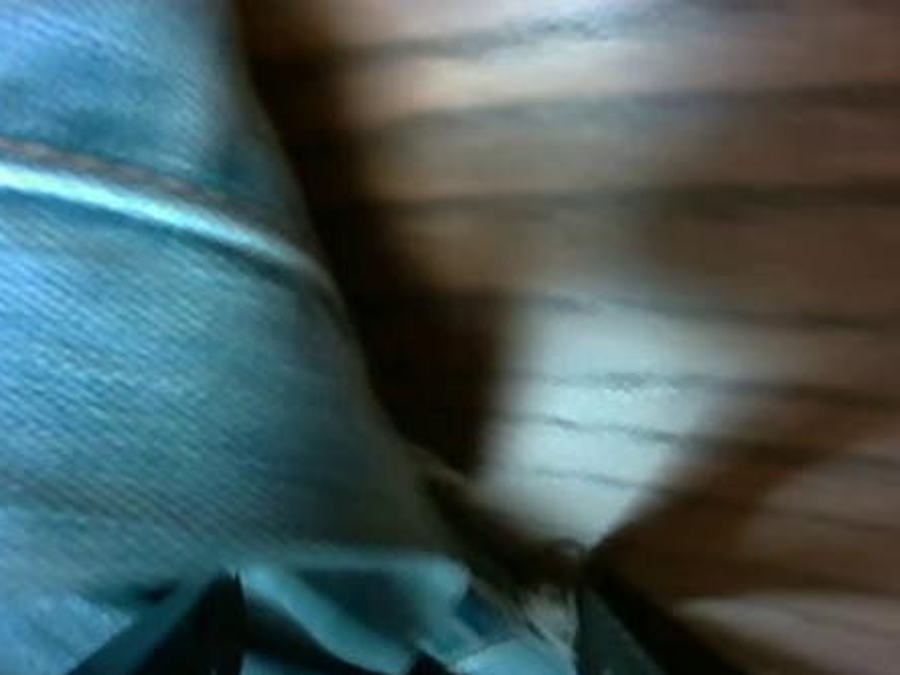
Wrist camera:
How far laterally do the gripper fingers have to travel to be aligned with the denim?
left 0.040 m

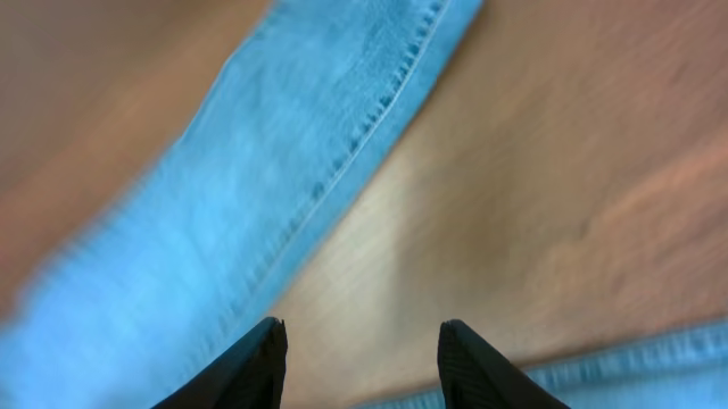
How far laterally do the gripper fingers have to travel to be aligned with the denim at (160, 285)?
left 0.202 m

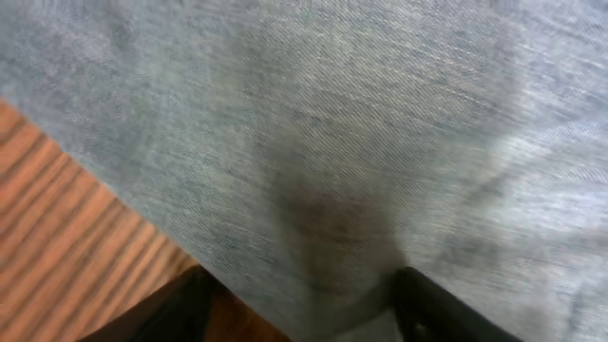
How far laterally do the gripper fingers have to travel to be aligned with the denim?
right 0.014 m

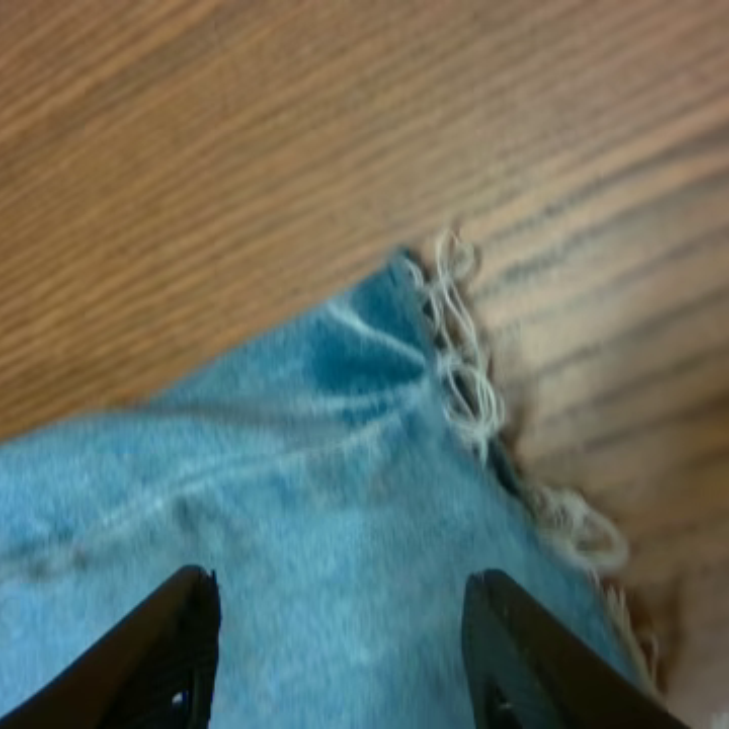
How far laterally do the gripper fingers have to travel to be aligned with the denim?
left 0.012 m

